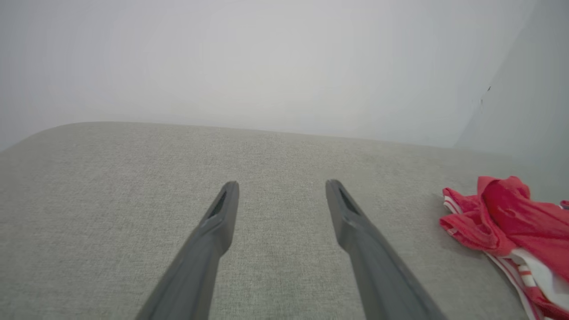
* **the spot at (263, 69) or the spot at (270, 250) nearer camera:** The spot at (270, 250).
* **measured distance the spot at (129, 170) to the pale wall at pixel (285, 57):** 38.8 centimetres.
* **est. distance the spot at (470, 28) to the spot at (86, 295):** 82.0 centimetres.
